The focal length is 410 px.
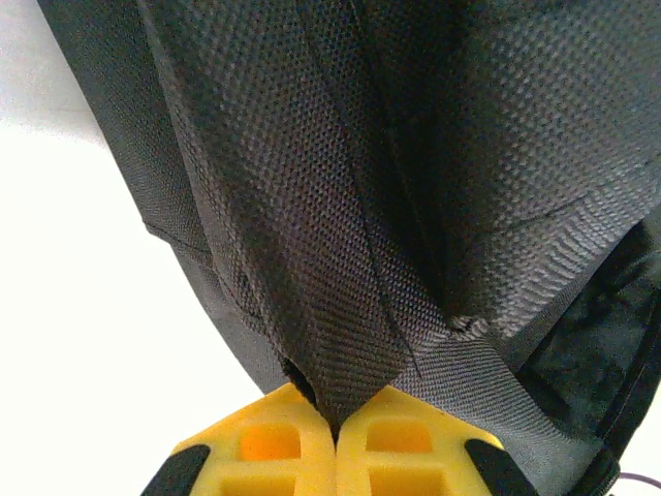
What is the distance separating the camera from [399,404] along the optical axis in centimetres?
7.5

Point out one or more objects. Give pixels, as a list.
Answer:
- backpack (433, 186)

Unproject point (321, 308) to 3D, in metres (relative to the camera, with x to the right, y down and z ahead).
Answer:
(-0.002, 0.010, 0.066)

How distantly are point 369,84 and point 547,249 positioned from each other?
0.037 m

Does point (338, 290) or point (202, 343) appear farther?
point (202, 343)

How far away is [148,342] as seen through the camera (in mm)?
173

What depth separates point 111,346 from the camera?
0.541 ft

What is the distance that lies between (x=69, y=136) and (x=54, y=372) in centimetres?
9.0

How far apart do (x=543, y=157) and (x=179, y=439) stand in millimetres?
202

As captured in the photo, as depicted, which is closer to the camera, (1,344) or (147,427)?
(1,344)

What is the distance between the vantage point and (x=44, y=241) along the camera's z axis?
143mm

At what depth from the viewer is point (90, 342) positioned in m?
0.160

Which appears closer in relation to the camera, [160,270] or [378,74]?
[378,74]

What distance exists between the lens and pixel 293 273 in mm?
63

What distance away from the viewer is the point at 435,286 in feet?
0.243

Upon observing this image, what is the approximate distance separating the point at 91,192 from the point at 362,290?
0.409 ft

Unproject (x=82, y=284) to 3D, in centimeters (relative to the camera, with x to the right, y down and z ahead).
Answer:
(-9.5, 1.5, 15.3)

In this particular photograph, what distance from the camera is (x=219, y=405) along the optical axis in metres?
0.201
